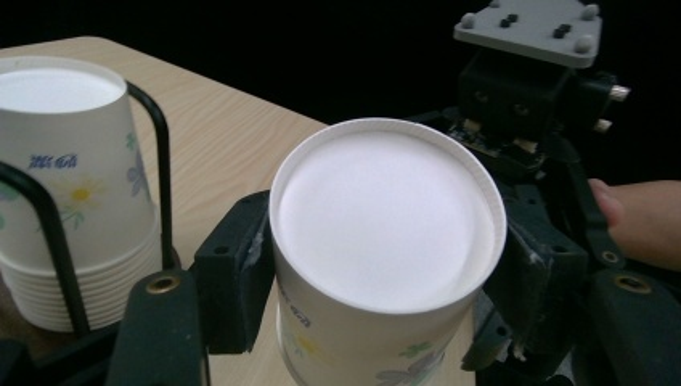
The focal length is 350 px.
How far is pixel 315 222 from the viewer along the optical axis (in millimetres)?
79

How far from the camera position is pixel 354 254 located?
76mm

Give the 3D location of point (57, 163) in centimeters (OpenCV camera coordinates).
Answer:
(-11.1, -1.2, 13.5)

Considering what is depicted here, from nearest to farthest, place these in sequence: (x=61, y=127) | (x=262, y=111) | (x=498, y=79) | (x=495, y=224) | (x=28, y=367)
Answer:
(x=28, y=367)
(x=495, y=224)
(x=61, y=127)
(x=498, y=79)
(x=262, y=111)

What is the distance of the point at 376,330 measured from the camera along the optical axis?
0.069m

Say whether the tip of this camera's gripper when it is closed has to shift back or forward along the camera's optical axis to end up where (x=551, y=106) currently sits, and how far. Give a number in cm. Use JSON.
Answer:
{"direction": "forward", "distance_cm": 2.9}

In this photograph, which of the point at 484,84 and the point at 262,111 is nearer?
the point at 484,84

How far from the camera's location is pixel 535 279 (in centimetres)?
7.1

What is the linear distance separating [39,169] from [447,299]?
0.511 ft

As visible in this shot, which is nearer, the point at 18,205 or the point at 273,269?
the point at 273,269

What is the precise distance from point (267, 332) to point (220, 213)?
0.391 ft

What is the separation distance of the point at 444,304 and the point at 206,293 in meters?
0.047

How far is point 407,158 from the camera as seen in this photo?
8.8 centimetres

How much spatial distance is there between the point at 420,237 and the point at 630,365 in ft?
0.132

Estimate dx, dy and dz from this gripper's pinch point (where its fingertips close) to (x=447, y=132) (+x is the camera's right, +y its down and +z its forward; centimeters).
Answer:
(4.6, -3.9, 7.0)

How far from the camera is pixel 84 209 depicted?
15.1 centimetres

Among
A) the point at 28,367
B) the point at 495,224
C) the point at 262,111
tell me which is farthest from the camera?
the point at 262,111

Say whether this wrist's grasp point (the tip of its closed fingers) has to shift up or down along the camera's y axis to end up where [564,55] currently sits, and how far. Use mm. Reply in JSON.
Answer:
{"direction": "up", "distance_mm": 58}

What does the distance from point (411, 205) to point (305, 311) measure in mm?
34

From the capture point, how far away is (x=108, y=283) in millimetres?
179

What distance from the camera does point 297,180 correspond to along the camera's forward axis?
0.274 feet

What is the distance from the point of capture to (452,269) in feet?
0.245

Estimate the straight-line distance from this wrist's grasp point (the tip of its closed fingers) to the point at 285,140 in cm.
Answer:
34.2

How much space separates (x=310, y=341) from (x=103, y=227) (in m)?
0.131

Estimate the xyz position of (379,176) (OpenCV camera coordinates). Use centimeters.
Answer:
(0.9, -0.4, 8.5)

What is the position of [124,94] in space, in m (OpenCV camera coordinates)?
(-0.094, -0.043, 0.150)

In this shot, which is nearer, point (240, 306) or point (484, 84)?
point (240, 306)
